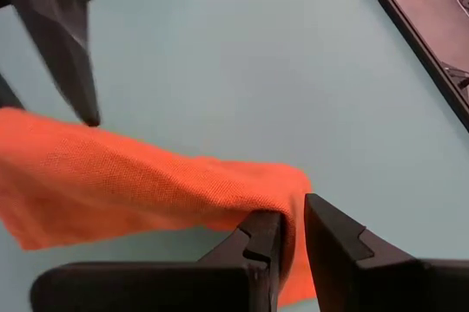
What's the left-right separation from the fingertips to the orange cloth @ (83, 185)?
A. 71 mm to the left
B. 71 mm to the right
A
